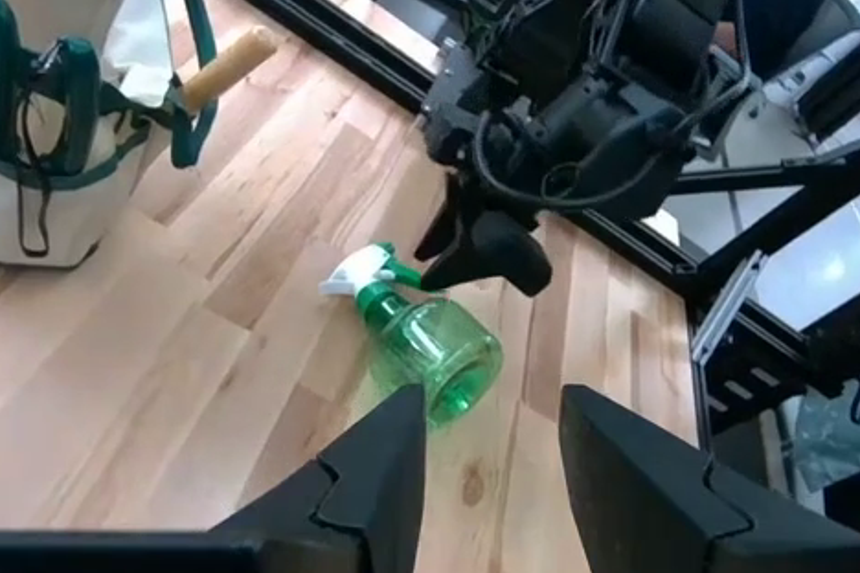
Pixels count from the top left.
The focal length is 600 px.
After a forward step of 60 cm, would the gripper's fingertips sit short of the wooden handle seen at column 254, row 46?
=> Nope
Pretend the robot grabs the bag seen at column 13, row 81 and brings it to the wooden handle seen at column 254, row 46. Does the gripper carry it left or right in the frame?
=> Right
